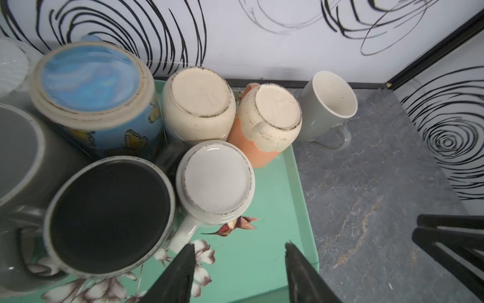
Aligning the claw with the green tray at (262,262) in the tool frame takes 3.0 centimetres right and 14.0 centimetres down.
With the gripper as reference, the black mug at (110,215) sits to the left.
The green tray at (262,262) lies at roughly 23.1 centimetres from the camera.
